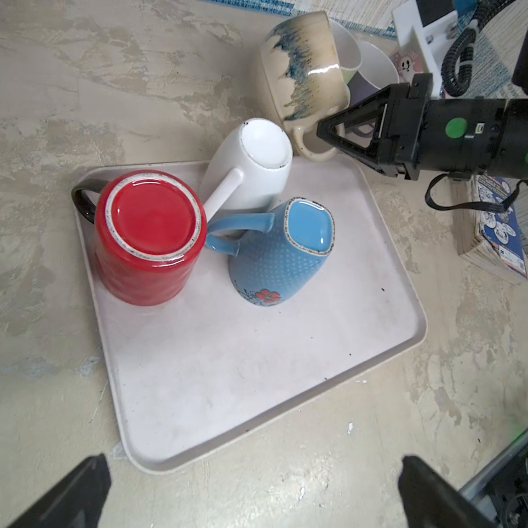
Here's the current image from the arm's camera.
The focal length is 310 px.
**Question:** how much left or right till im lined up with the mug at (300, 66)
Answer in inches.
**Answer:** right: 1.9 in

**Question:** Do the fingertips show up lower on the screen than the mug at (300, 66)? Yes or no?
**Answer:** yes

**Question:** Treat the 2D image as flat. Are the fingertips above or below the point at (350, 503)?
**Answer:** above

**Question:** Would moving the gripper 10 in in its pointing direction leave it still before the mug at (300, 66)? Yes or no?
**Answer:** yes

